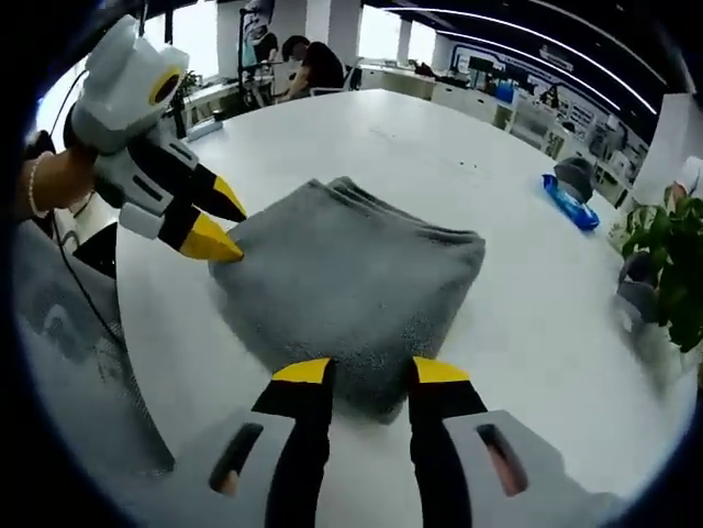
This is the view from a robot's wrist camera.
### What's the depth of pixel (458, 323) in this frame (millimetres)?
Depth: 188 mm.

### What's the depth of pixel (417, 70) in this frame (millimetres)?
Depth: 2748 mm.

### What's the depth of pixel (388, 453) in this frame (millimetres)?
Depth: 116 mm.

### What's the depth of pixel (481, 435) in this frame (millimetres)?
Depth: 49 mm.

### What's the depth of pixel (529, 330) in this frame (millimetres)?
Depth: 184 mm.

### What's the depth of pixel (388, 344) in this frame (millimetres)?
Depth: 116 mm.

